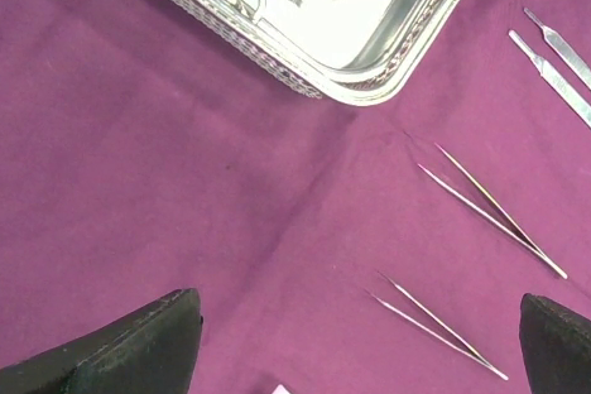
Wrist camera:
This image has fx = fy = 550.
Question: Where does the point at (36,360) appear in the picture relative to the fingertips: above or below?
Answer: Below.

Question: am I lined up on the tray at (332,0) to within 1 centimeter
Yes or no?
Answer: No.

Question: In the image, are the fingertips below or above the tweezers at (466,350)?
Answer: Above.

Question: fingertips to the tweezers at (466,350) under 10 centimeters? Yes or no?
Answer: No.

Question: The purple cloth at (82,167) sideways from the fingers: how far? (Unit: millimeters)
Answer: Left: 136 millimeters.

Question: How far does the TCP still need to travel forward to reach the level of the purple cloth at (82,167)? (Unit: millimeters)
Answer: 114 millimeters.

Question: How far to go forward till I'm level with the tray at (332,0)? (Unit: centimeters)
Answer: 20 centimeters.

